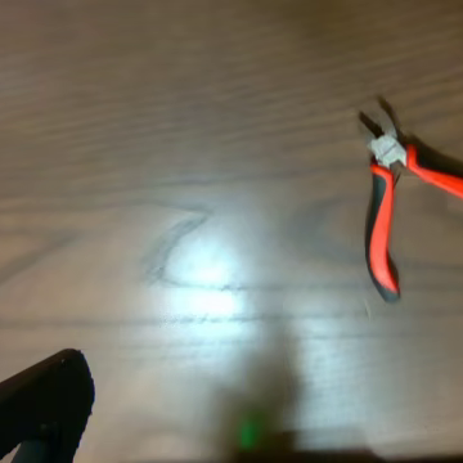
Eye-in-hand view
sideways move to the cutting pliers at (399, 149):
2.4 in right
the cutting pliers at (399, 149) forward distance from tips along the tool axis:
5.6 in
